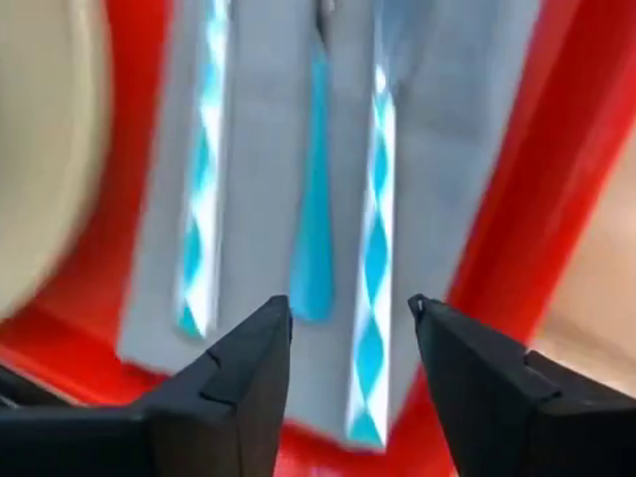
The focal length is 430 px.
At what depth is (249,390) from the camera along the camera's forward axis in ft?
0.214

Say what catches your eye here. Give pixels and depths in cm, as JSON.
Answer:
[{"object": "grey napkin", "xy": [444, 146], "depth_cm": 14.1}]

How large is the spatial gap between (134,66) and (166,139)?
1.19 inches

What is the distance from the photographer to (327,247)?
6.31 inches

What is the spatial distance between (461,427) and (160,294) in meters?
0.147

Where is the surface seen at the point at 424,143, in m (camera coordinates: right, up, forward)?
(0.035, 0.031, 0.143)

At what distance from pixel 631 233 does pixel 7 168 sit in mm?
251

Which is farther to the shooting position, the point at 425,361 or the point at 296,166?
the point at 296,166

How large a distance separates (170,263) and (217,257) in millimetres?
24

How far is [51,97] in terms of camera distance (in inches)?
7.07

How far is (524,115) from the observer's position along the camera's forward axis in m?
0.132

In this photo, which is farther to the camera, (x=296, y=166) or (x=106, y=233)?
(x=106, y=233)

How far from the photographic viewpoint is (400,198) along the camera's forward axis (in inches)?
5.94

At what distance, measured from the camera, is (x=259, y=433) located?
0.072 metres

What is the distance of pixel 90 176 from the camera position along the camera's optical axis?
6.79 inches

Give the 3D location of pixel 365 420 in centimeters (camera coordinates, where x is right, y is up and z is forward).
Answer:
(1.9, -7.4, 17.4)

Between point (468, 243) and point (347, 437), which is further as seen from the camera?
point (347, 437)

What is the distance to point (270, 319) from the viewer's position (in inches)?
3.59
